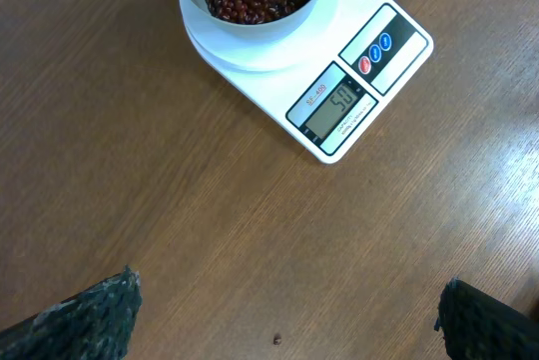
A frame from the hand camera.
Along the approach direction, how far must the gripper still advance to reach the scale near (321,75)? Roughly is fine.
Around 23cm
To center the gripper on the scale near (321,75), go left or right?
Right
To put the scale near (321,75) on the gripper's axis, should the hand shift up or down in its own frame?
Up
